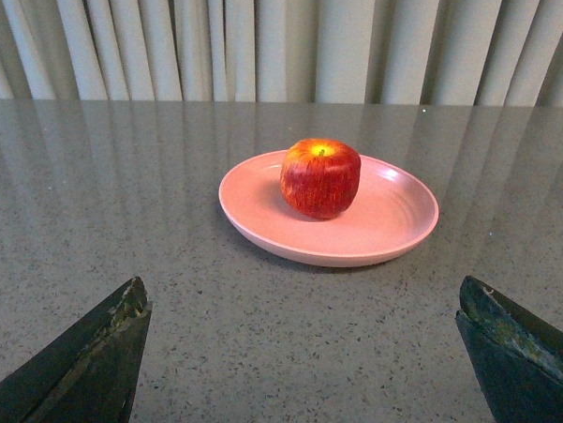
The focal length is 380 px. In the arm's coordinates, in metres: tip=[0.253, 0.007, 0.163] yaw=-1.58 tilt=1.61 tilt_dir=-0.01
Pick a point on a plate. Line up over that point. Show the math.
Plate: at (394, 227)
Going straight down, the gripper lands: below the picture
Error right in the picture ≈ 0.112 m
Error up in the picture ≈ 0.205 m
Picture right, in the arm's axes = (cos(yaw), sin(yaw)) = (cos(-1.58), sin(-1.58)) = (-0.009, -1.000)
Picture up, in the arm's axes = (-sin(yaw), cos(yaw)) = (1.000, -0.009)
Move = error right × picture right + error up × picture up = 0.112 × (-0.009, -1.000) + 0.205 × (1.000, -0.009) = (0.204, -0.114) m
New position = tip + move = (0.253, 0.007) + (0.204, -0.114) = (0.457, -0.107) m
Length of the move = √(0.204² + (-0.114)²) = 0.234 m
Lined up before the move (within 0.02 m)? 0.234 ≥ 0.02, so no
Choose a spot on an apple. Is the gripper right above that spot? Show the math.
Apple: at (319, 178)
Going straight down, the gripper lands: below the picture
Error right in the picture ≈ 0.040 m
Error up in the picture ≈ 0.201 m
Picture right, in the arm's axes = (cos(yaw), sin(yaw)) = (cos(-1.58), sin(-1.58)) = (-0.009, -1.000)
Picture up, in the arm's axes = (-sin(yaw), cos(yaw)) = (1.000, -0.009)
Move = error right × picture right + error up × picture up = 0.040 × (-0.009, -1.000) + 0.201 × (1.000, -0.009) = (0.201, -0.042) m
New position = tip + move = (0.253, 0.007) + (0.201, -0.042) = (0.454, -0.035) m
Length of the move = √(0.201² + (-0.042)²) = 0.205 m
Lined up (within 0.02 m)? 0.205 ≥ 0.02, so no
